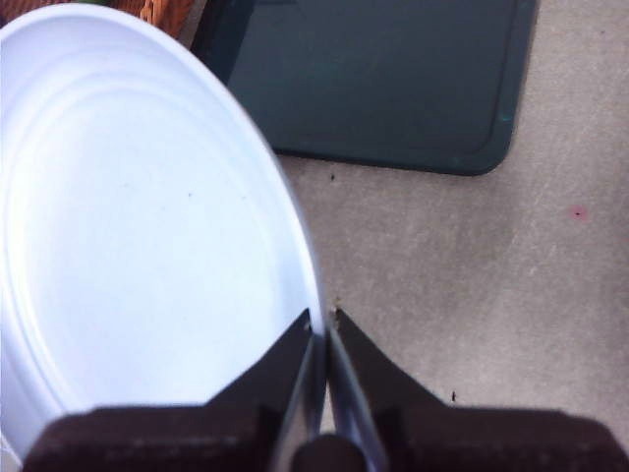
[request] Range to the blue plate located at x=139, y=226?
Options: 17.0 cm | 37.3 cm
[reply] 17.0 cm
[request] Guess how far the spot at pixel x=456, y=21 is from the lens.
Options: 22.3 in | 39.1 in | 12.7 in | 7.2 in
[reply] 12.7 in
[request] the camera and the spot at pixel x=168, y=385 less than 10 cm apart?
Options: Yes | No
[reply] No
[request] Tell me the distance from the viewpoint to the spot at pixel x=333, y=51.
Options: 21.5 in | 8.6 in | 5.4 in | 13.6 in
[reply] 13.6 in
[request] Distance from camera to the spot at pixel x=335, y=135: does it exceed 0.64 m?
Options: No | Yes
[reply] No
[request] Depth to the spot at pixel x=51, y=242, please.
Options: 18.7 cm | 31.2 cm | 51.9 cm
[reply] 18.7 cm
